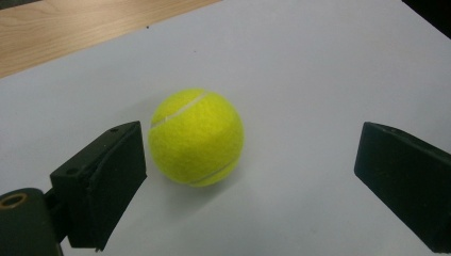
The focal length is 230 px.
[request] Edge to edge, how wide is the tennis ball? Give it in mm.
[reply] 59
